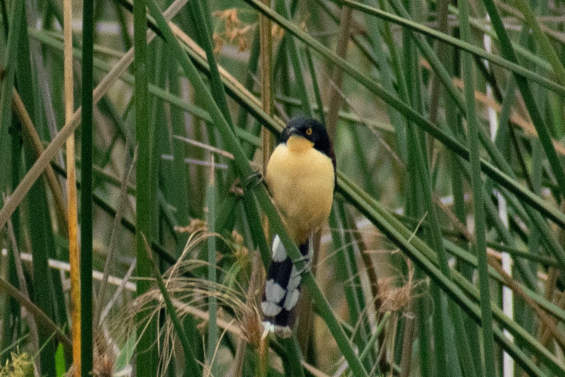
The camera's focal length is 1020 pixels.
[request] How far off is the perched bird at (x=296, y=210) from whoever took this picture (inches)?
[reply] roughly 36.3 inches
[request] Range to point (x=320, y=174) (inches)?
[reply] roughly 36.4 inches
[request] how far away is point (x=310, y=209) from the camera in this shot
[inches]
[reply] roughly 36.2 inches
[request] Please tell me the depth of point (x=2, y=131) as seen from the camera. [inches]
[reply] roughly 32.5 inches
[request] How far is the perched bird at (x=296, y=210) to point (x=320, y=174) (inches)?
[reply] roughly 1.5 inches
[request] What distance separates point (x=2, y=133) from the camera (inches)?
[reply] roughly 32.6 inches
